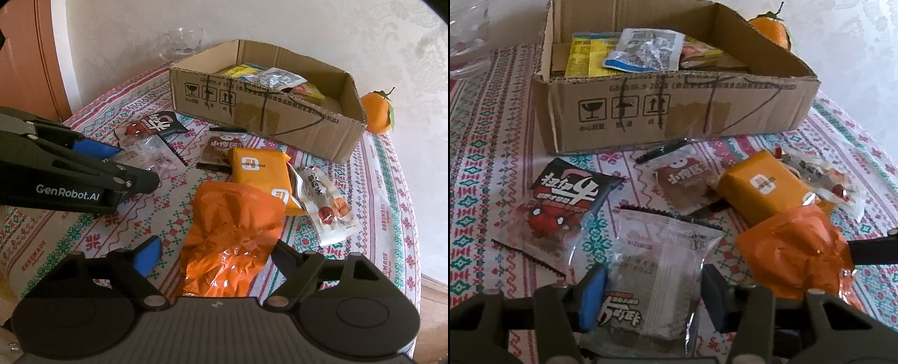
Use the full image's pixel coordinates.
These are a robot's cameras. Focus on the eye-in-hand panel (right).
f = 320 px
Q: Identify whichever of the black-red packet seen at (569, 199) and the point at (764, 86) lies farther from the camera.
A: It's the point at (764, 86).
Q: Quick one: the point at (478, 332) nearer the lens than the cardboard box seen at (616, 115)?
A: Yes
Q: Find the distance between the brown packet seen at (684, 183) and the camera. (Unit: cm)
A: It's 23.9cm away.
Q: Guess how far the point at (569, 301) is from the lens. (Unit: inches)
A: 3.7in or so.
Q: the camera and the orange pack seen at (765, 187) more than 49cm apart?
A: No
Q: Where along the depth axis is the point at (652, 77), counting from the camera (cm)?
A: Roughly 21.7cm.
